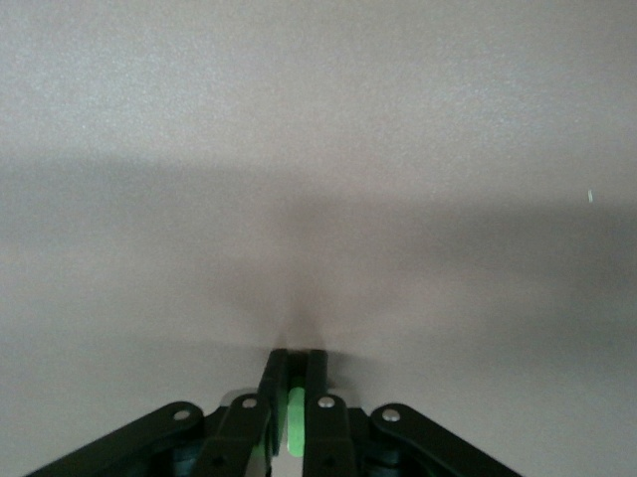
<question>How far into the scene is the surface at (x=219, y=16), counting from the camera (inches)? Tell me briefly.</question>
<answer>About 5 inches from the camera.</answer>
<question>Compute the depth of the surface at (x=186, y=228) in camera coordinates. Answer in inches. Tell me briefly.</question>
<answer>That's 6 inches.</answer>
<question>Which is nearer to the camera, would you say: the surface at (x=176, y=156) or the surface at (x=243, y=443)? Tell me briefly.</question>
<answer>the surface at (x=243, y=443)</answer>
<question>Depth estimate for the surface at (x=136, y=314), please. Answer in inches. Tell me briefly.</question>
<answer>Estimated at 6 inches.</answer>
<question>distance from camera to the surface at (x=56, y=174) (inches)? Tell me briefly.</question>
<answer>It's about 6 inches away.</answer>
